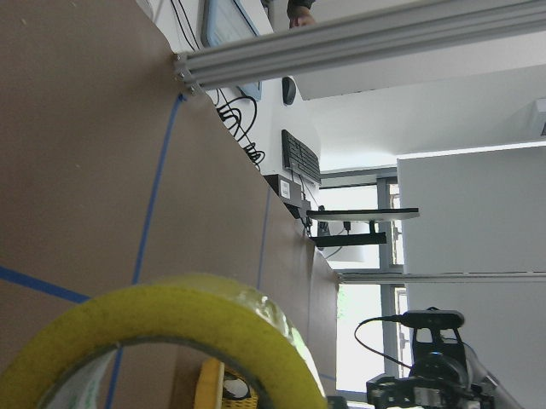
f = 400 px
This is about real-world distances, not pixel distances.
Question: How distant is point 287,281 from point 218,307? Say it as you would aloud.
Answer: ninety-eight centimetres

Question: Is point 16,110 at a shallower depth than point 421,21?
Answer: yes

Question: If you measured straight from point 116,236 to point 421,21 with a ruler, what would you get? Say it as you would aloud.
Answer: forty-seven centimetres

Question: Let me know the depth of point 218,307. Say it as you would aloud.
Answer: twelve centimetres

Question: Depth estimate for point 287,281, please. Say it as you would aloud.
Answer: one hundred seven centimetres

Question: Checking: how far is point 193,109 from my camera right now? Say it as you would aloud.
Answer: sixty-seven centimetres

